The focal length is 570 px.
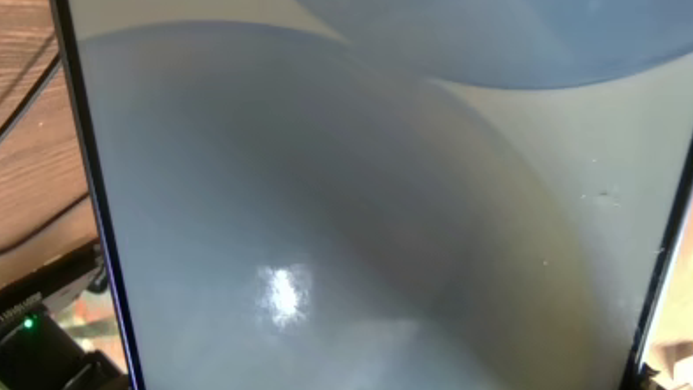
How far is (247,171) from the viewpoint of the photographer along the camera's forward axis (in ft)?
0.242

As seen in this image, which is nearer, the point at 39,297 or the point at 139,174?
the point at 139,174

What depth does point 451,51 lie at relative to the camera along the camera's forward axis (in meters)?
0.066

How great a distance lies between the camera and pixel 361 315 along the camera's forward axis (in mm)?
82

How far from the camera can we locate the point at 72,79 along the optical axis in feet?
0.231

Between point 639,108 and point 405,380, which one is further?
point 405,380

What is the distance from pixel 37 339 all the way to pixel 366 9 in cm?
50.6

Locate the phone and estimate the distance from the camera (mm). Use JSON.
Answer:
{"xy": [407, 239], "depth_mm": 76}

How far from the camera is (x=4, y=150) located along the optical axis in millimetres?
324

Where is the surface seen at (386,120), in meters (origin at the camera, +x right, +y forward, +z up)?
(0.005, 0.070, 0.009)

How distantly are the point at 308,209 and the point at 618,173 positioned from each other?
3.9cm

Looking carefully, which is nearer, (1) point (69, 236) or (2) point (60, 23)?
(2) point (60, 23)

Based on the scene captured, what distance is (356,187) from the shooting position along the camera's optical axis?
7.4cm

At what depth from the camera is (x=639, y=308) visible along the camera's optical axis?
0.254 ft

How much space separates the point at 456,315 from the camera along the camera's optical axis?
3.18 inches

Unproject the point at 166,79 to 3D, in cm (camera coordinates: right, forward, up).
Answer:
(-2.2, 7.0, 1.4)

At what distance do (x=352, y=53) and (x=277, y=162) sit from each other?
17 millimetres

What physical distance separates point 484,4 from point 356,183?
26 millimetres
